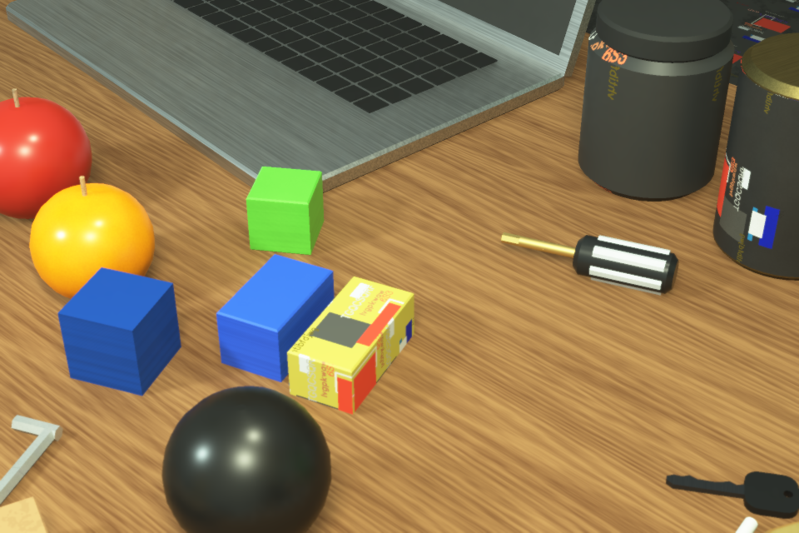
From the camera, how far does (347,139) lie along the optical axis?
0.762 m

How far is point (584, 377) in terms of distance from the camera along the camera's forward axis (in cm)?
60.1

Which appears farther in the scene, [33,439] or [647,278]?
[647,278]

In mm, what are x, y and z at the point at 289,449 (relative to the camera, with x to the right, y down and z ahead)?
(-42, 69, 478)

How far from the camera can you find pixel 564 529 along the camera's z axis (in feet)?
1.714

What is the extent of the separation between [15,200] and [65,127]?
48 mm

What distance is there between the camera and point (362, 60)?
847mm

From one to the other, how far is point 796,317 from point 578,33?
270mm

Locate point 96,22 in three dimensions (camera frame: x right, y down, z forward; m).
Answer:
(-0.214, -0.173, 0.900)

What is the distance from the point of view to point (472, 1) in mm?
885

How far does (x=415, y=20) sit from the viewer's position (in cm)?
90.2

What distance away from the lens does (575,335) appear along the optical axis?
62.7cm

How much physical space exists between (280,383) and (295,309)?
1.43 inches

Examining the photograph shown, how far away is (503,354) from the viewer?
0.615 metres

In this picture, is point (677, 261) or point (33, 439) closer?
point (33, 439)

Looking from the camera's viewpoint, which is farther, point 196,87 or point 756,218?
point 196,87
